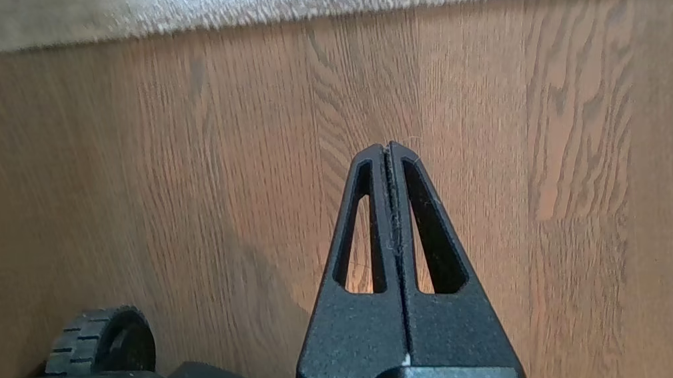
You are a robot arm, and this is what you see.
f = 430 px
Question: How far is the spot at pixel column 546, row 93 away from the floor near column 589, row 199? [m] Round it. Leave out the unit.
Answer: 0.14

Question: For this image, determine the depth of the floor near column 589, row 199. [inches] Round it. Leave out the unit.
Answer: 21

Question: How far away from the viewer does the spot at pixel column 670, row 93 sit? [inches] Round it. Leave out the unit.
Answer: 19

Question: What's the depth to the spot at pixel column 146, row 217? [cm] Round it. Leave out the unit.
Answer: 56

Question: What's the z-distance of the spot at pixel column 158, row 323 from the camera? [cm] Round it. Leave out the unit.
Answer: 60

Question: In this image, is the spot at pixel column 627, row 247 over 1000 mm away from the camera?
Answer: nope

